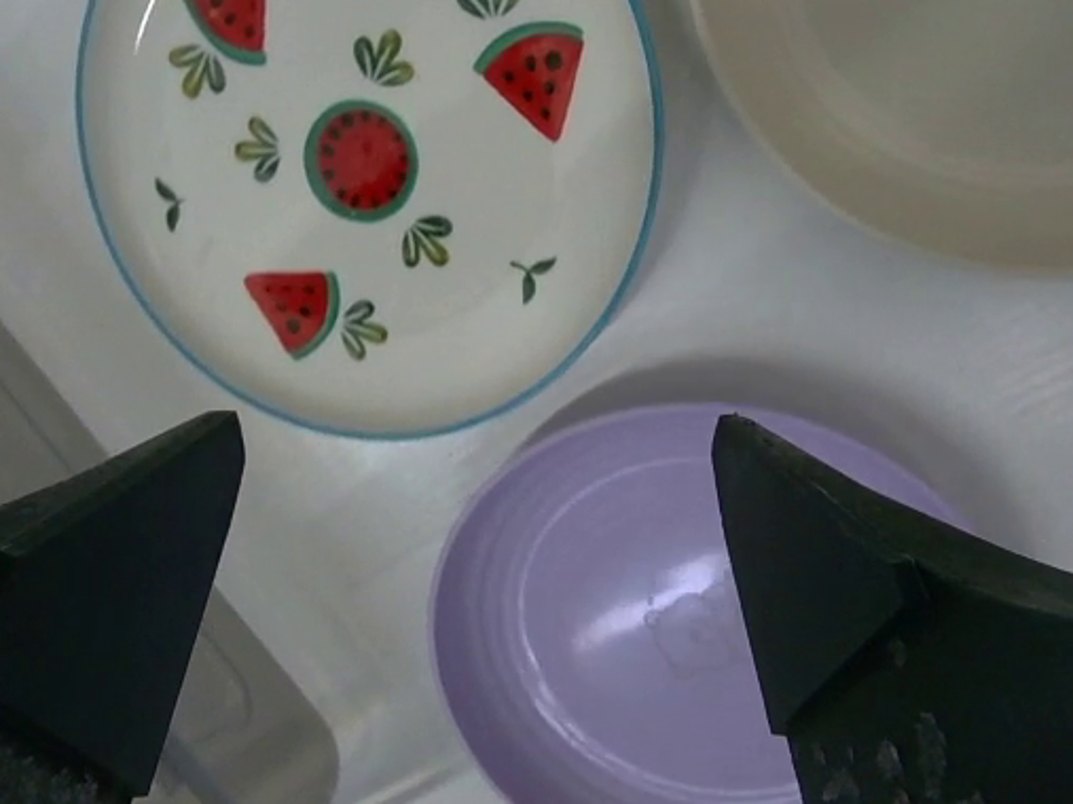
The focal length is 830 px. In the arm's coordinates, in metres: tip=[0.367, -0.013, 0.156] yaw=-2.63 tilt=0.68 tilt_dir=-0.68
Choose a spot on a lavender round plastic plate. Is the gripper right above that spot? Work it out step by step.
Lavender round plastic plate: at (587, 631)
Where the gripper would land: (609, 288)
Offset right in the picture ≈ -0.005 m
Offset up in the picture ≈ -0.134 m
Picture right, in the arm's axes = (cos(yaw), sin(yaw)) = (cos(-2.63), sin(-2.63)) = (-0.872, -0.490)
Picture up, in the arm's axes = (-sin(yaw), cos(yaw)) = (0.490, -0.872)
Move = offset right · picture right + offset up · picture up = -0.005 · (-0.872, -0.490) + (-0.134) · (0.490, -0.872) = (-0.061, 0.119) m
New position = tip + move = (0.367, -0.013) + (-0.061, 0.119) = (0.306, 0.106) m
Length of the move = √((-0.061)² + 0.119²) = 0.134 m
Lined up (within 0.02 m)? 0.134 ≥ 0.02, so no
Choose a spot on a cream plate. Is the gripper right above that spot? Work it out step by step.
Cream plate: at (371, 102)
Where the gripper would land: (609, 288)
Offset right in the picture ≈ -0.084 m
Offset up in the picture ≈ 0.060 m
Picture right, in the arm's axes = (cos(yaw), sin(yaw)) = (cos(-2.63), sin(-2.63)) = (-0.872, -0.490)
Picture up, in the arm's axes = (-sin(yaw), cos(yaw)) = (0.490, -0.872)
Move = offset right · picture right + offset up · picture up = -0.084 · (-0.872, -0.490) + 0.060 · (0.490, -0.872) = (0.103, -0.011) m
New position = tip + move = (0.367, -0.013) + (0.103, -0.011) = (0.470, -0.024) m
Length of the move = √(0.103² + (-0.011)²) = 0.104 m
Lined up (within 0.02 m)? 0.104 ≥ 0.02, so no
